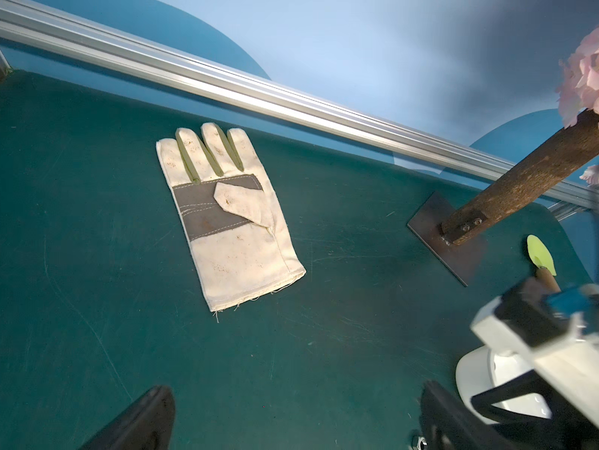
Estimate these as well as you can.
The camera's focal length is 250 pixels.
Question: Does the glove near <246, 263> lie closer than 300 millimetres to the tips of the claw? Reply YES or NO.
Answer: YES

